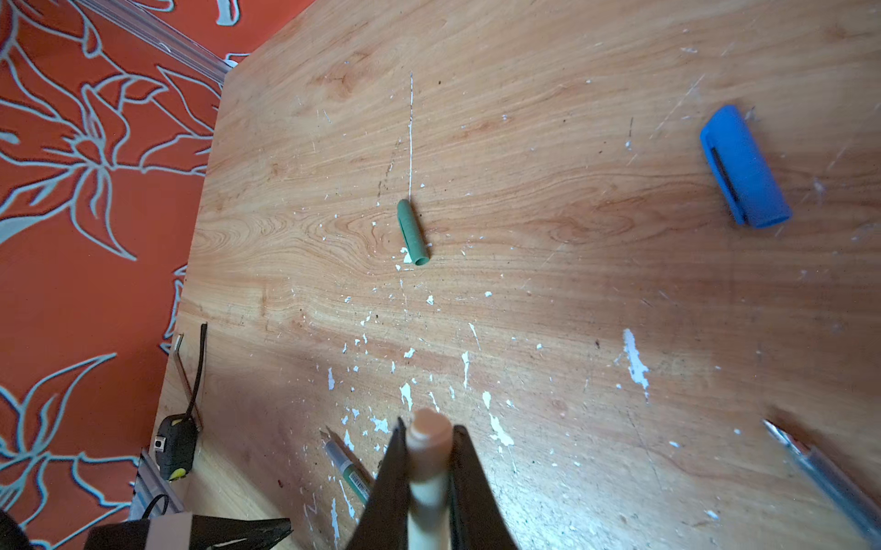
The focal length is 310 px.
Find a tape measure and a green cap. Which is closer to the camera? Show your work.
Tape measure: pixel (175, 453), depth ≈ 43.1 cm
Green cap: pixel (413, 233), depth ≈ 25.7 cm
Comparison: 25.7 < 43.1
Closer to the camera: green cap
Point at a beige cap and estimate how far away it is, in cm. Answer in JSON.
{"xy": [429, 457], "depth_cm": 7.8}
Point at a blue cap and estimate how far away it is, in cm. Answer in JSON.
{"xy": [744, 168], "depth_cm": 14.3}
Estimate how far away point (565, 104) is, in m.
0.21
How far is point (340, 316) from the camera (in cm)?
31.0
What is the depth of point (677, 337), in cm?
15.5
